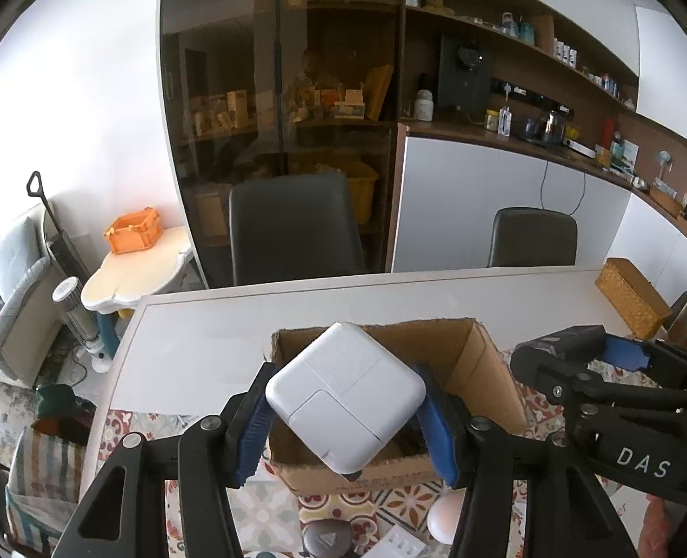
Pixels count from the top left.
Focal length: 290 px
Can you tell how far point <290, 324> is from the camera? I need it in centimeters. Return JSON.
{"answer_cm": 50.7}
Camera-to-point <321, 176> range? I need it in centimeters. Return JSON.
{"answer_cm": 83.2}
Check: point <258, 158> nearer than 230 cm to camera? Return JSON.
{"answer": true}
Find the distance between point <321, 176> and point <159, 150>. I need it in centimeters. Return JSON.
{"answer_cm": 96.9}
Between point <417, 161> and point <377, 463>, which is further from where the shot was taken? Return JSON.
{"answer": "point <417, 161>"}
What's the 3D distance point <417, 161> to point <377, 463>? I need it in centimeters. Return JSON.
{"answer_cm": 94.2}
